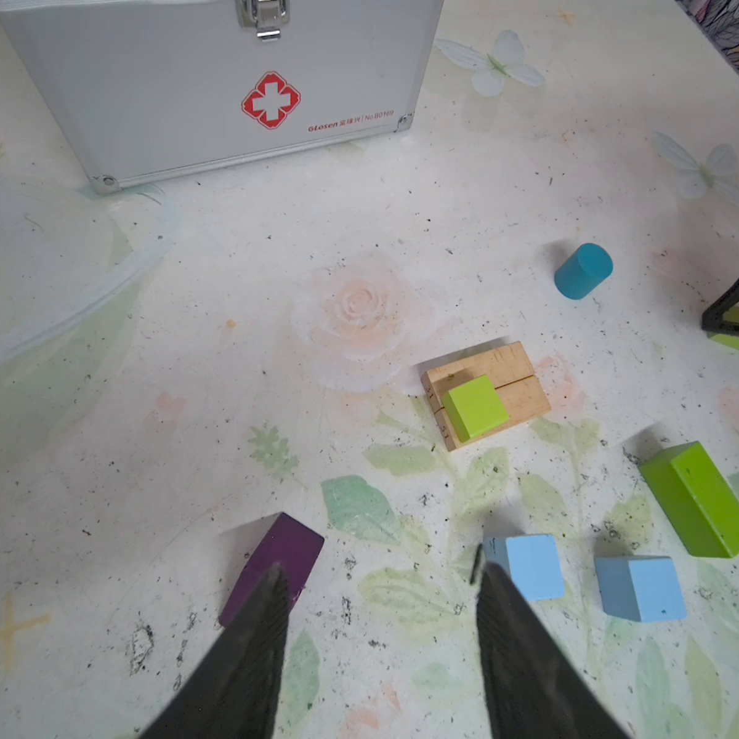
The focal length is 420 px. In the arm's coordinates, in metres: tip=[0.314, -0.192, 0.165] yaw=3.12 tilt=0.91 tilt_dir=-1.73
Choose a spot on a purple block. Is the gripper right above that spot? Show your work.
Purple block: at (291, 545)
Going straight down, the gripper lands at: (334, 577)
Error right in the picture ≈ -0.024 m
Error up in the picture ≈ 0.015 m
Picture right, in the arm's axes = (cos(yaw), sin(yaw)) = (cos(3.12), sin(3.12)) = (-1.000, 0.022)
Picture up, in the arm's axes = (-sin(yaw), cos(yaw)) = (-0.022, -1.000)
Move = error right × picture right + error up × picture up = -0.024 × (-1.000, 0.022) + 0.015 × (-0.022, -1.000) = (0.024, -0.016) m
New position = tip + move = (0.314, -0.192) + (0.024, -0.016) = (0.338, -0.208) m
Distance to move = √(0.024² + (-0.016)²) = 0.029 m
Lined up (within 0.02 m)? 0.029 ≥ 0.02, so no
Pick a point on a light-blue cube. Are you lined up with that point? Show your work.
Light-blue cube: at (636, 581)
Going straight down, the gripper lands at: (334, 577)
Error right in the picture ≈ 0.167 m
Error up in the picture ≈ -0.002 m
Picture right, in the arm's axes = (cos(yaw), sin(yaw)) = (cos(3.12), sin(3.12)) = (-1.000, 0.022)
Picture up, in the arm's axes = (-sin(yaw), cos(yaw)) = (-0.022, -1.000)
Move = error right × picture right + error up × picture up = 0.167 × (-1.000, 0.022) + (-0.002) × (-0.022, -1.000) = (-0.167, 0.006) m
New position = tip + move = (0.314, -0.192) + (-0.167, 0.006) = (0.147, -0.186) m
Distance to move = √((-0.167)² + 0.006²) = 0.167 m
Lined up (within 0.02 m)? 0.167 ≥ 0.02, so no
